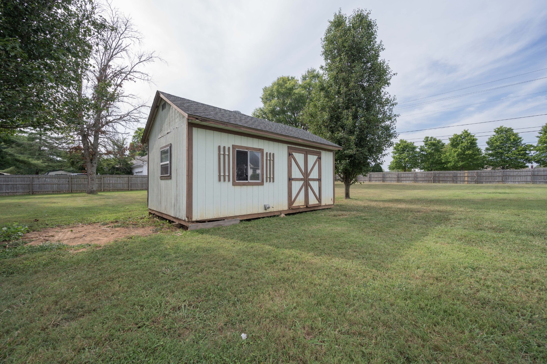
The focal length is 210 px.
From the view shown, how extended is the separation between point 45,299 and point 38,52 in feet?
18.5

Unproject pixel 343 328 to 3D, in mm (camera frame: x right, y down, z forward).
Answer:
(618, 1288, 1874)

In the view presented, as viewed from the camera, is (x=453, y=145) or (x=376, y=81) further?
(x=453, y=145)

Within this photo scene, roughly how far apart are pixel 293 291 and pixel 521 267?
3459mm

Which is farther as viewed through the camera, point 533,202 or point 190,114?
point 533,202

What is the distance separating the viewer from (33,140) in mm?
20812

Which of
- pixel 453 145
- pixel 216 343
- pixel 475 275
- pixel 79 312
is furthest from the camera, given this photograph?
pixel 453 145

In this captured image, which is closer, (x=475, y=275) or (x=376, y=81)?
(x=475, y=275)

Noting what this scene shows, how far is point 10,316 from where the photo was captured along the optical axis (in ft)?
6.71

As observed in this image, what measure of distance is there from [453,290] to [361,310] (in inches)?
51.6

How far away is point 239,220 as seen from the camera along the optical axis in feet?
21.1

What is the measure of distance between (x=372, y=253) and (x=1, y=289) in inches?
203

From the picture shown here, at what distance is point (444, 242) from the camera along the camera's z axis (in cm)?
434

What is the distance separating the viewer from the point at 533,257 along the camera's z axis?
3.52m

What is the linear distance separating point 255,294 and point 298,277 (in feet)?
2.26

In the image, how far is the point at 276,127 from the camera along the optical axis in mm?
8844

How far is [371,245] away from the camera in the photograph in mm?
4184

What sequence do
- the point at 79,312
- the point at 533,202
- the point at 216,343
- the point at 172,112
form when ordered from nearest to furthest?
the point at 216,343 < the point at 79,312 < the point at 172,112 < the point at 533,202

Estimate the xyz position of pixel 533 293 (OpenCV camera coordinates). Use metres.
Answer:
(2.96, 1.27, 2.42)

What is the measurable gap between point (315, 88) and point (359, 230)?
1114 cm

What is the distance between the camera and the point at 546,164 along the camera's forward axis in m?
31.7

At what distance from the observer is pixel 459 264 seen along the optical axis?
3.27m

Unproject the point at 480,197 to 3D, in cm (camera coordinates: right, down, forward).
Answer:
(1193, 91, 1228)
